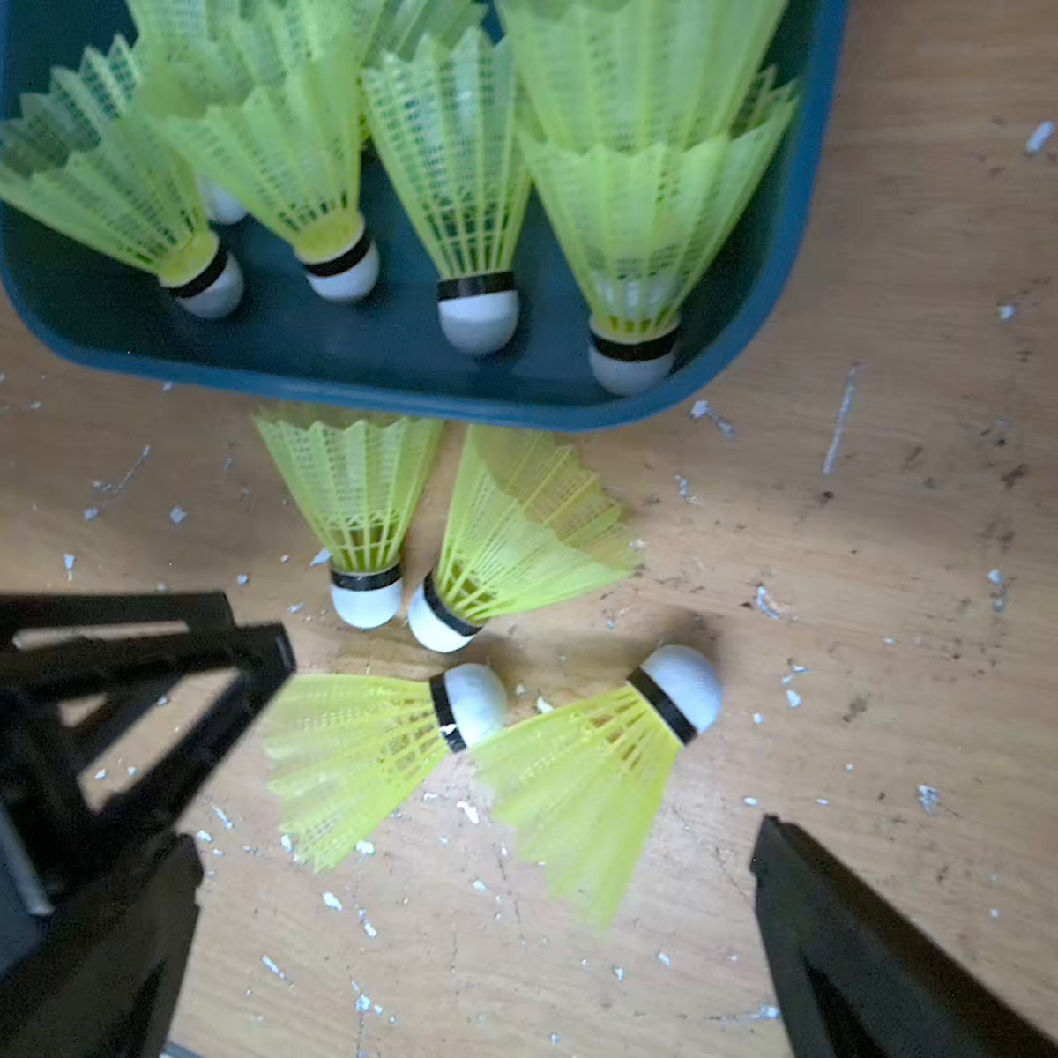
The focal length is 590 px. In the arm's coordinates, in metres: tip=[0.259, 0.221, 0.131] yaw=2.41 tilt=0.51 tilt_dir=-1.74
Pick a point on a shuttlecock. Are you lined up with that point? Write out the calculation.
Shuttlecock: at (360, 736)
Going straight down, the gripper lands at: (557, 664)
Gap right in the picture ≈ -0.066 m
Gap up in the picture ≈ -0.023 m
Picture right, in the arm's axes = (cos(yaw), sin(yaw)) = (cos(2.41), sin(2.41)) = (-0.744, 0.668)
Picture up, in the arm's axes = (-sin(yaw), cos(yaw)) = (-0.668, -0.744)
Move = gap right × picture right + gap up × picture up = -0.066 × (-0.744, 0.668) + (-0.023) × (-0.668, -0.744) = (0.064, -0.027) m
Goal = tip + move = (0.259, 0.221) + (0.064, -0.027) = (0.323, 0.194) m
Distance to move = √(0.064² + (-0.027)²) = 0.069 m
Lined up (within 0.02 m)? 0.069 ≥ 0.02, so no
